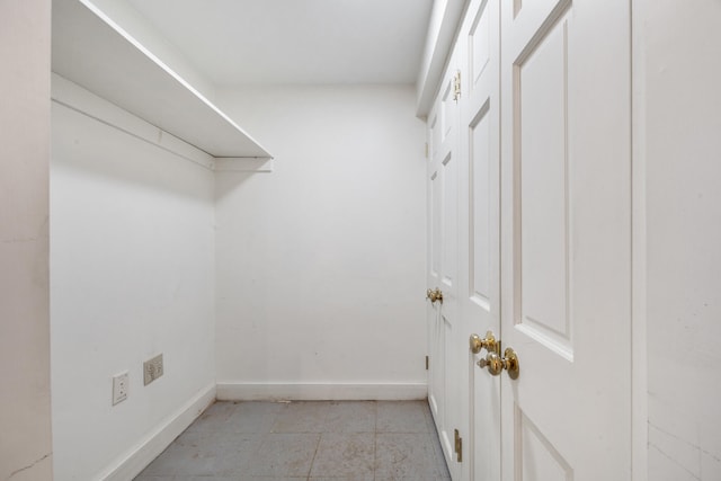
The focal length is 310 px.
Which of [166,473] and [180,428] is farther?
[180,428]

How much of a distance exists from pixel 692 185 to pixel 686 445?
258 millimetres

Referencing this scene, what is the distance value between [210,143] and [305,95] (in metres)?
0.73

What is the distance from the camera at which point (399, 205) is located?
2133 millimetres

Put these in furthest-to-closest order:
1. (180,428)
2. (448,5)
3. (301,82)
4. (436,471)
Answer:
(301,82) → (180,428) → (436,471) → (448,5)

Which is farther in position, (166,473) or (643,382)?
(166,473)

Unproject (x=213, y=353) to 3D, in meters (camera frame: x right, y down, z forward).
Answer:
(-1.02, 0.78, 2.14)

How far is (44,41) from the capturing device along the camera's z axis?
530 millimetres

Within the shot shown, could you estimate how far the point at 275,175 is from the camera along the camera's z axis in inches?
84.3

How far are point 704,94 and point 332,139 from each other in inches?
78.6

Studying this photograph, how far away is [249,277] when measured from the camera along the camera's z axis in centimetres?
216

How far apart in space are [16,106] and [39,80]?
7 centimetres

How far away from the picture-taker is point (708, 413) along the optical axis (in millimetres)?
290

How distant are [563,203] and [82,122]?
1.65 m

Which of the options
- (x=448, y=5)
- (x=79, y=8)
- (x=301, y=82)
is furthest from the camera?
(x=301, y=82)

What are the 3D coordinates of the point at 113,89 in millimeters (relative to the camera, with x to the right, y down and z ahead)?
(-974, -595, 1219)

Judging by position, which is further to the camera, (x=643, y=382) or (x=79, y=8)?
(x=79, y=8)

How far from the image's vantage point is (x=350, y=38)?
1.70 metres

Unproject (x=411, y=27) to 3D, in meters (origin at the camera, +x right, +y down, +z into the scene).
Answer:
(0.27, -1.11, 1.62)

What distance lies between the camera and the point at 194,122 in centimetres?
155

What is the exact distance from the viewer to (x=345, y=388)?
83.5 inches

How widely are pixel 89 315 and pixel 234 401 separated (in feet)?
3.97

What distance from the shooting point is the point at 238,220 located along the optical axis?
2.16 metres
